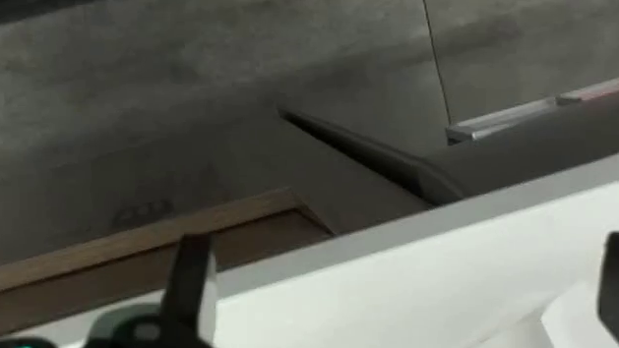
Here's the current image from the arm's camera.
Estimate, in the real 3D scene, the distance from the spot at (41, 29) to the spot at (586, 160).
935 mm
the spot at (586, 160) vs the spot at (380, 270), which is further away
the spot at (586, 160)
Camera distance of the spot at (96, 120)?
1152 mm
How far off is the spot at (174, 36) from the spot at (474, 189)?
843 mm
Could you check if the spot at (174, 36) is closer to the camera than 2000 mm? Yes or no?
yes
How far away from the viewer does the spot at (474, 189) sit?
404 mm
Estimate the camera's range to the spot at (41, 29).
1111 mm
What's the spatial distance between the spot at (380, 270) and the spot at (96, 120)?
899 mm
